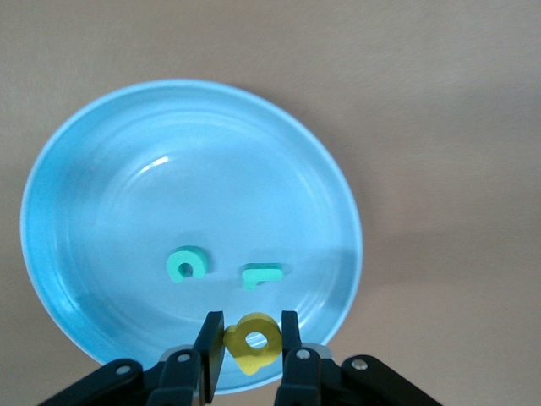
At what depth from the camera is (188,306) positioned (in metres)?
0.223

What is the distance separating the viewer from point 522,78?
0.181m

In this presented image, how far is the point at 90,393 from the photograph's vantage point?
3.78 inches

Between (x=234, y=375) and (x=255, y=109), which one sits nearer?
(x=255, y=109)

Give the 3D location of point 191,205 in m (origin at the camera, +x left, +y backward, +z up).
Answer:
(0.050, -0.203, 0.001)

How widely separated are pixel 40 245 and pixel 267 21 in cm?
18.4

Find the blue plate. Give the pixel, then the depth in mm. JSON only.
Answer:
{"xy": [187, 161], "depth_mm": 195}

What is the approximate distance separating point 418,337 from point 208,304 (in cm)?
14.9

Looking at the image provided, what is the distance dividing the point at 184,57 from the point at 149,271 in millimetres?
135

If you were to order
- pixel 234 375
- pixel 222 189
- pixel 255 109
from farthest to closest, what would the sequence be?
pixel 234 375 > pixel 222 189 > pixel 255 109

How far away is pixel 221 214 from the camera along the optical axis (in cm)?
20.4

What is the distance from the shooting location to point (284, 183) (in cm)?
19.6

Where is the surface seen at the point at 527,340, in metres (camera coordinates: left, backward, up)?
(-0.178, -0.228, -0.094)

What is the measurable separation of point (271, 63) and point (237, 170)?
0.063m

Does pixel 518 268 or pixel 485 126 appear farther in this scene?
pixel 518 268

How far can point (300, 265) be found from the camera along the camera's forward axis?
8.31 inches

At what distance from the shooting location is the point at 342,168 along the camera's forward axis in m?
0.197

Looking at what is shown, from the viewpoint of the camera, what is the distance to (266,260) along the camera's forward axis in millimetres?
212
